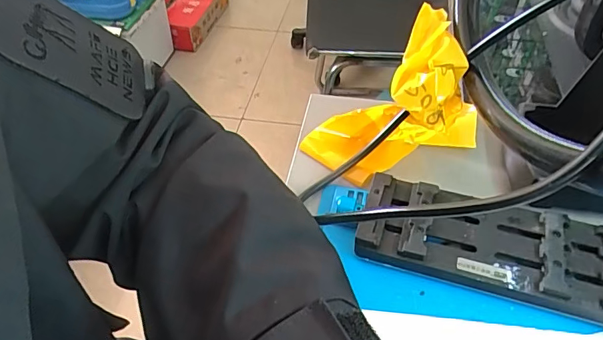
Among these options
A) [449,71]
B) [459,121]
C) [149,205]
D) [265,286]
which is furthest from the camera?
[459,121]

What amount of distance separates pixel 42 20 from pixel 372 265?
0.233 m

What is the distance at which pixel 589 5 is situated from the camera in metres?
0.451

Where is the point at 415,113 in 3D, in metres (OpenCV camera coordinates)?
(0.073, -0.036, 0.299)

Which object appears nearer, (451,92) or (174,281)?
(174,281)

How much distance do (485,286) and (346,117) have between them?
15.4 cm

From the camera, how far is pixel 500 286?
269 millimetres

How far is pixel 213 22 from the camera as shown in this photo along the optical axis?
1810mm

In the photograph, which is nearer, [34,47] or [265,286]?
[265,286]

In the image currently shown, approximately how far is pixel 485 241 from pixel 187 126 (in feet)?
0.638

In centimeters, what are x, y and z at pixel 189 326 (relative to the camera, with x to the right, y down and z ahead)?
(-5.3, 7.4, 22.3)

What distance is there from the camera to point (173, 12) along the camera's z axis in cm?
167.1

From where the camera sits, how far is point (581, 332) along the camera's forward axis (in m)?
0.257

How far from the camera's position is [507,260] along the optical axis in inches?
10.90

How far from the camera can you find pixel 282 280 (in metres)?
0.206

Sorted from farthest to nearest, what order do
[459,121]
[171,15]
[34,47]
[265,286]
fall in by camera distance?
[171,15] → [459,121] → [34,47] → [265,286]

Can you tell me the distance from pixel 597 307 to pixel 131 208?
0.860ft

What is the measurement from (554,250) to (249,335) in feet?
0.615

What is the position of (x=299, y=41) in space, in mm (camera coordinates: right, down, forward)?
(-7, -472, 1719)

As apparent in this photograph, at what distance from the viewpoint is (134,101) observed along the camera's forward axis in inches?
10.67

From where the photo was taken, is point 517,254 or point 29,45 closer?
point 29,45

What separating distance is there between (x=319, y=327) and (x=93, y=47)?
0.198 m

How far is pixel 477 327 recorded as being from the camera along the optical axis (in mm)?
262
